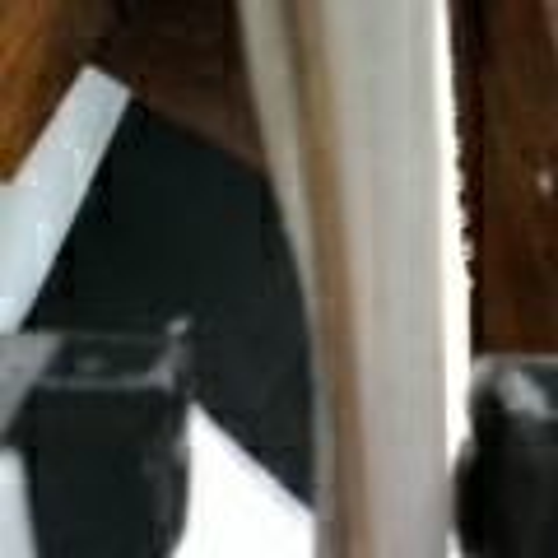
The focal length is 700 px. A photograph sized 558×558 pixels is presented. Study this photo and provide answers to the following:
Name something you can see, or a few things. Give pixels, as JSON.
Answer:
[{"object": "book", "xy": [374, 290]}]

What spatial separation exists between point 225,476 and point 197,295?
383mm

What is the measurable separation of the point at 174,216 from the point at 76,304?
4.88 inches

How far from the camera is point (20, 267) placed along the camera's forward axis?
47.0cm

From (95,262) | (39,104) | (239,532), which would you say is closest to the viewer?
(239,532)

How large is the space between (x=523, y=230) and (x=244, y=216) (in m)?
0.408

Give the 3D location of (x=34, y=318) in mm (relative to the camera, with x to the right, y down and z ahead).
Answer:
(-208, 14, 553)

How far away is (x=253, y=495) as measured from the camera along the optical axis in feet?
0.940

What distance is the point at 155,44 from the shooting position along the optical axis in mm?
354

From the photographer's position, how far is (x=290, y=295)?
654 mm

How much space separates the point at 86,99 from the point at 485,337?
11.70 inches

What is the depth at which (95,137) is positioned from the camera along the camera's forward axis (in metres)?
0.489

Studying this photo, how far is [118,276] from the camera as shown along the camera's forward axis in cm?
61.6

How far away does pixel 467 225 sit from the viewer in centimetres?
31.5

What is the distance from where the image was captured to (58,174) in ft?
1.501

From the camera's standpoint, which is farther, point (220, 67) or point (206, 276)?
point (206, 276)

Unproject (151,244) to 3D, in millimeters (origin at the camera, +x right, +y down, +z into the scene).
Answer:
(-138, -52, 647)

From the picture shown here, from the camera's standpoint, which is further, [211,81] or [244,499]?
[211,81]
